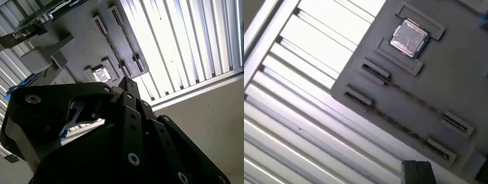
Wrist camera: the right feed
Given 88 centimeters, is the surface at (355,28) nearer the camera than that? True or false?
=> True
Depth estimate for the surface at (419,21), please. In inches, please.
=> I'd say 13.3 inches.
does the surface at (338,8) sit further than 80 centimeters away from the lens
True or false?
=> False
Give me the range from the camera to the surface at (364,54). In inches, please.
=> I'd estimate 13.9 inches.
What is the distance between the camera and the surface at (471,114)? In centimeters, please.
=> Looks like 34.7 centimeters.
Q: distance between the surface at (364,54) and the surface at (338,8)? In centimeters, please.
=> It comes to 6.4 centimeters.
